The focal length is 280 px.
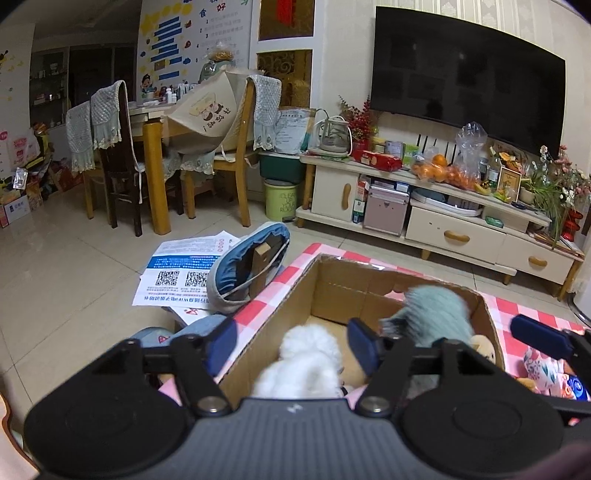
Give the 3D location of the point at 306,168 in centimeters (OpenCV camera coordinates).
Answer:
(6.1, -45.3, 139.6)

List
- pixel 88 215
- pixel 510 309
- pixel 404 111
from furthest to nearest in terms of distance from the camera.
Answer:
pixel 88 215 → pixel 404 111 → pixel 510 309

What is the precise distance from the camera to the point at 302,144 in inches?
55.94

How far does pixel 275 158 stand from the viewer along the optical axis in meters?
1.400

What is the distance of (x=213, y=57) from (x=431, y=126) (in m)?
1.290

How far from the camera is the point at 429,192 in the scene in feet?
3.761

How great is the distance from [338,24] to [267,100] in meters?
0.633

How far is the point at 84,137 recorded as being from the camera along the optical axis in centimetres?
109.3

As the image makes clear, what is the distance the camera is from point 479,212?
1071mm

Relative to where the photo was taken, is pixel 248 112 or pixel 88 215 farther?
pixel 88 215

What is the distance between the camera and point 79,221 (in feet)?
4.809

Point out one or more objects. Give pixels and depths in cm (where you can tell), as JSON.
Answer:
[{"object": "teal toy", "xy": [432, 314]}, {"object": "white plush toy", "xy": [303, 366]}, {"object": "red-and-white checked cloth", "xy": [517, 310]}, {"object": "TV cabinet", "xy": [462, 236], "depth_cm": 108.4}, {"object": "blue bag", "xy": [251, 266], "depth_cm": 51.0}, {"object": "open cardboard box", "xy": [332, 288], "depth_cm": 31.0}]

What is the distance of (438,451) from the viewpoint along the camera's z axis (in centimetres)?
3.9

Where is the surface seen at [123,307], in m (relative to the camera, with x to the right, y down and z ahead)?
(-0.625, 0.192, 0.859)

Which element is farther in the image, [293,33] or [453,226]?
[293,33]

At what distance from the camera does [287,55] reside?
51.37 inches

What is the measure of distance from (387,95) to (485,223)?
0.786m

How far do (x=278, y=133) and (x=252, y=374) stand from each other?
148.2 cm
